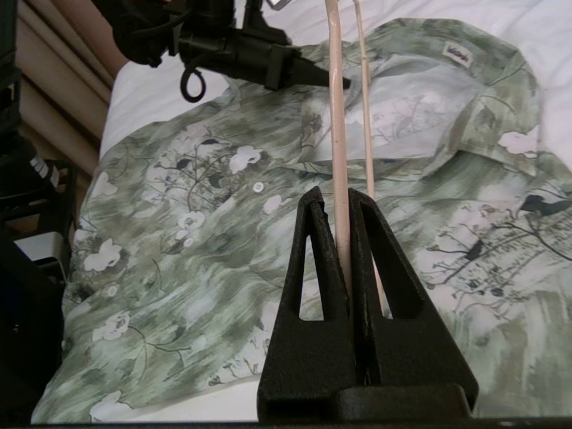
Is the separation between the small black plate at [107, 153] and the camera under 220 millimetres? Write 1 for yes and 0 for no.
I'd need a view that shows the small black plate, and this one doesn't.

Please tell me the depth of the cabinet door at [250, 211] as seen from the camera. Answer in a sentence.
I can't find the cabinet door in this picture.

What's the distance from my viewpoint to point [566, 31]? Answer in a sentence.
Its depth is about 374 millimetres.

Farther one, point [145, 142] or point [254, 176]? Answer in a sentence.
That's point [145, 142].

